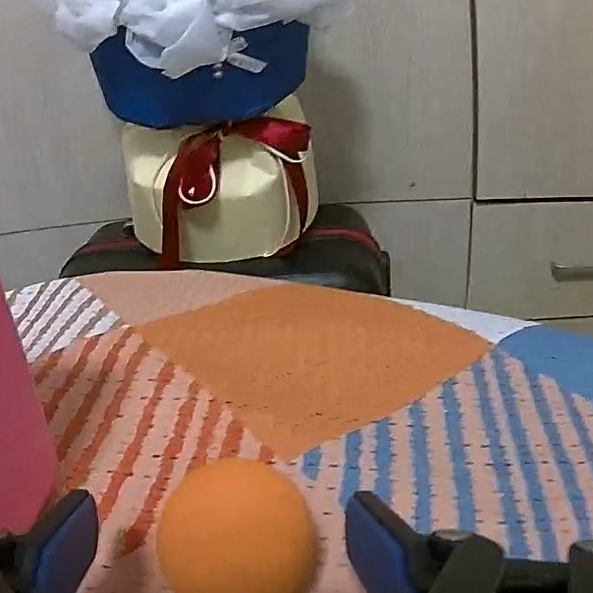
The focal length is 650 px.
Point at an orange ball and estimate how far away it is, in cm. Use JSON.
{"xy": [234, 543], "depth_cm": 14.8}
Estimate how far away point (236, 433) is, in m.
0.225
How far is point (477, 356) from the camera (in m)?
0.258
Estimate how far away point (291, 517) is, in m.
0.152
